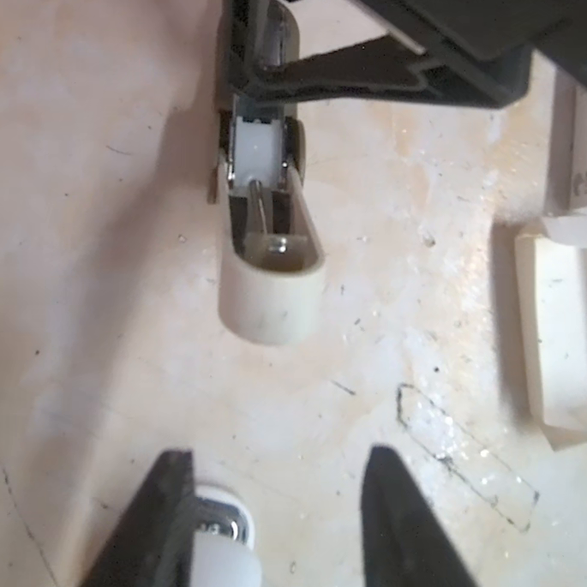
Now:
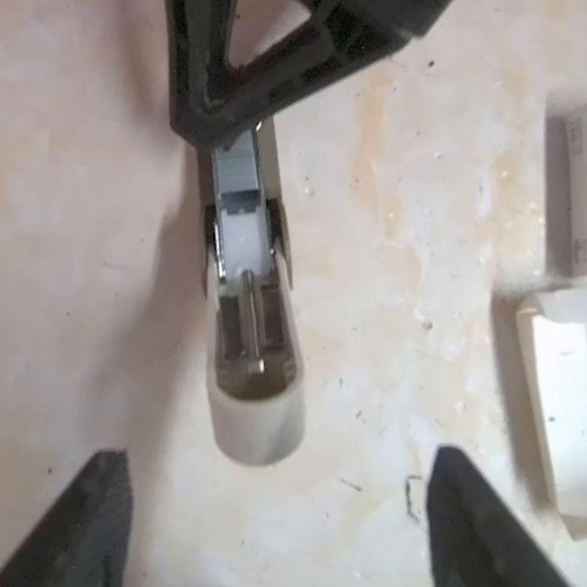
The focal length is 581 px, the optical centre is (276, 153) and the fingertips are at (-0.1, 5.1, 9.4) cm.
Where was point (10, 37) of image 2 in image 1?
out of view
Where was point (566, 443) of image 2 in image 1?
[551, 363]
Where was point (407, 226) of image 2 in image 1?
[418, 145]
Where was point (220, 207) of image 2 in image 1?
[236, 113]
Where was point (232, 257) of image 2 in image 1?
[243, 163]
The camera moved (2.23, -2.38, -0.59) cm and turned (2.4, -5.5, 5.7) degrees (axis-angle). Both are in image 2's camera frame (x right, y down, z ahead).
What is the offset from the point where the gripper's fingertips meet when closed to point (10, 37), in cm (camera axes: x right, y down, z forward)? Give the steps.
Match in image 1: out of view, so can't triangulate
Depth ~ 20.9 cm
Right of the camera ~ -9.6 cm
Down from the camera ~ -3.9 cm
Offset = (right, down, depth) - fingertips = (-9.6, -3.9, 20.9) - (-0.1, 5.1, 9.4) = (-9.5, -9.0, 11.5) cm
Between the fingers? no
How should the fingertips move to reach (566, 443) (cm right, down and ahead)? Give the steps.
Match in image 1: (551, 363)
Lens distortion: small
Corrected for the turn = (551, 363) rotated by (-2.4, 5.5, -5.7) degrees = (650, 370)
Disparity in x = 650 - 566 = 84 px
Pixels from centre = 650 - 276 = 374 px
Depth = (focal length * move right - pixels from centre * move ahead) / disparity = (581 * 2.23 - 374 * (-0.59)) / 84 = (1295.63 - (-220.66)) / 84 = 1516.29 / 84 = 18.1 cm
Right of the camera ~ 9.0 cm
Down from the camera ~ 8.5 cm
Offset = (right, down, depth) - fingertips = (9.0, 8.5, 18.1) - (-0.1, 5.1, 9.4) = (9.1, 3.4, 8.7) cm
Between the fingers? no
